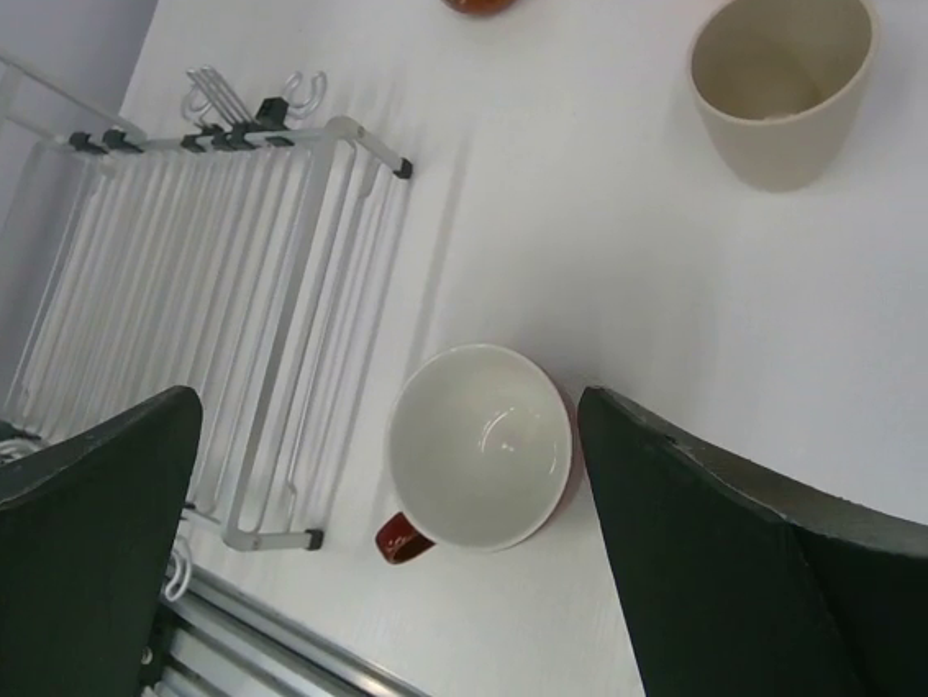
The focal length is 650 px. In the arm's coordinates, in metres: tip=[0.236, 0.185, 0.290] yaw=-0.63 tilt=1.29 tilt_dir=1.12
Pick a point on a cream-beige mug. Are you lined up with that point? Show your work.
Cream-beige mug: at (781, 61)
Spot straight below the gripper: (636, 489)
Gap right in the picture ≈ 0.116 m
Gap up in the picture ≈ 0.214 m
Picture right, in the arm's axes = (cos(yaw), sin(yaw)) = (cos(-0.63), sin(-0.63)) = (0.808, -0.589)
Picture up, in the arm's axes = (-sin(yaw), cos(yaw)) = (0.589, 0.808)
Move = gap right · picture right + gap up · picture up = 0.116 · (0.808, -0.589) + 0.214 · (0.589, 0.808) = (0.220, 0.105) m
New position = tip + move = (0.236, 0.185) + (0.220, 0.105) = (0.456, 0.290) m
Distance to move = √(0.220² + 0.105²) = 0.244 m
Lined up (within 0.02 m)? 0.244 ≥ 0.02, so no
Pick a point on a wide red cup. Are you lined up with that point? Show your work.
Wide red cup: at (486, 455)
Spot straight below the gripper: (636, 489)
Gap right in the picture ≈ -0.092 m
Gap up in the picture ≈ 0.027 m
Picture right, in the arm's axes = (cos(yaw), sin(yaw)) = (cos(-0.63), sin(-0.63)) = (0.808, -0.589)
Picture up, in the arm's axes = (-sin(yaw), cos(yaw)) = (0.589, 0.808)
Move = gap right · picture right + gap up · picture up = -0.092 · (0.808, -0.589) + 0.027 · (0.589, 0.808) = (-0.058, 0.076) m
New position = tip + move = (0.236, 0.185) + (-0.058, 0.076) = (0.178, 0.261) m
Distance to move = √((-0.058)² + 0.076²) = 0.096 m
Lined up (within 0.02 m)? 0.096 ≥ 0.02, so no
